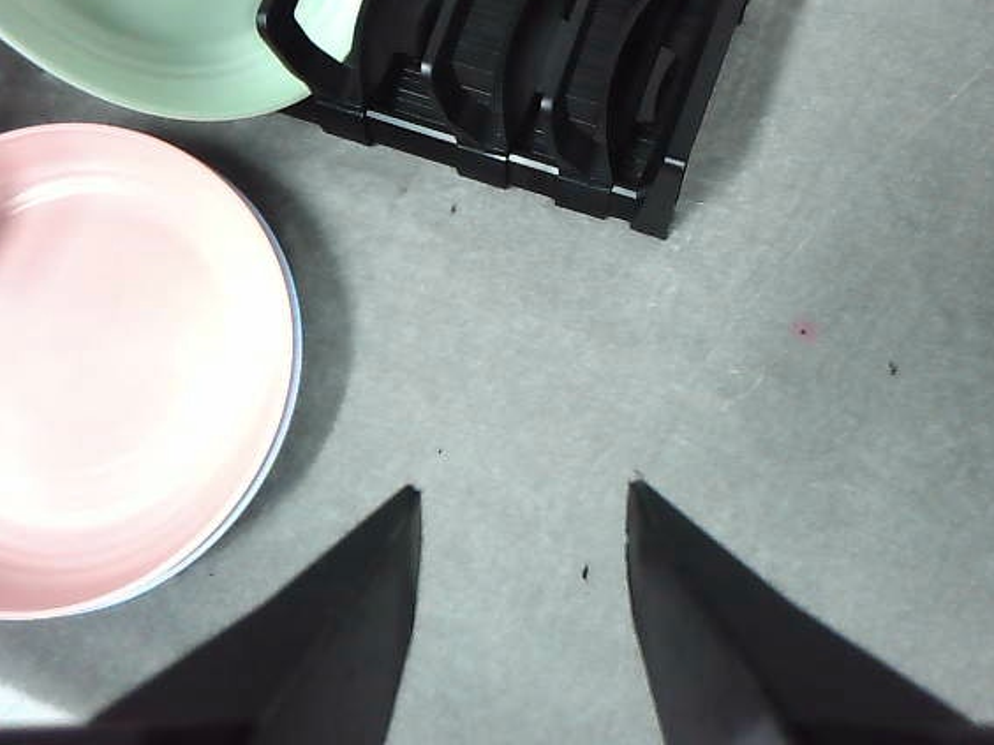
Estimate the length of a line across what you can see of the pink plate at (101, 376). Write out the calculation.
True size ≈ 18.9 cm
Edge pixels: (122, 129), (122, 601)
Size in the image = 601 − 129 = 472 px
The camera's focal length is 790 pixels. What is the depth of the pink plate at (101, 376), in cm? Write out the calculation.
Depth = focal length × true size ÷ size in the image = 790 × 18.9 ÷ 472 = 31.6 cm
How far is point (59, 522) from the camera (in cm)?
33.3
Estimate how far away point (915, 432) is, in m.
0.322
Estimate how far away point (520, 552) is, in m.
0.326
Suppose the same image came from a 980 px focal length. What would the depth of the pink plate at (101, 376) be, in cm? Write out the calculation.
Depth = focal length × true size ÷ size in the image = 980 × 18.9 ÷ 472 = 39.2 cm
